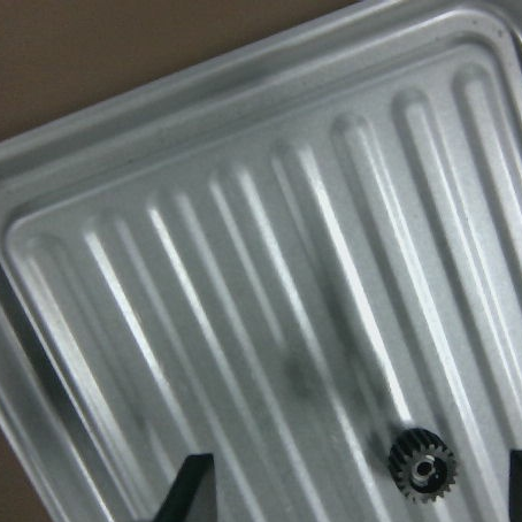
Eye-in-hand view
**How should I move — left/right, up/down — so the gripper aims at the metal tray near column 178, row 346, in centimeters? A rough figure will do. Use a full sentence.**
The end effector points straight at the metal tray near column 178, row 346 after shifting 6 cm left and 3 cm up.

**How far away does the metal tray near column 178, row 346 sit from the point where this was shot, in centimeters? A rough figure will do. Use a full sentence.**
The range from the camera to the metal tray near column 178, row 346 is 18 cm.

